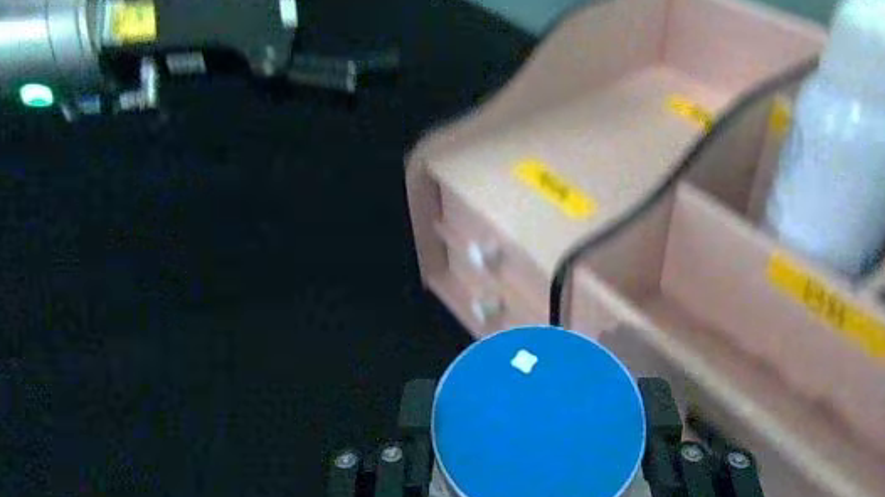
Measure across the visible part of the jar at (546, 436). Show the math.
Real span ≈ 4.6 cm
Opposite edges: (431, 441), (645, 432)
Apparent span = √((645 - 431)² + (441 - 432)²) = 214 px
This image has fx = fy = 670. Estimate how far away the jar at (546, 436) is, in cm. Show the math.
Depth = focal length · real span / apparent span = 670 · 4.6 / 214 = 14.4 cm
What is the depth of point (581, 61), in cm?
36.7
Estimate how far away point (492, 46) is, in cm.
62.9
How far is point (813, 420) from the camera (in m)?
0.256
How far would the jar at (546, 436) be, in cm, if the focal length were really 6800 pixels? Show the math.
Depth = focal length · real span / apparent span = 6800 · 4.6 / 214 = 146.2 cm
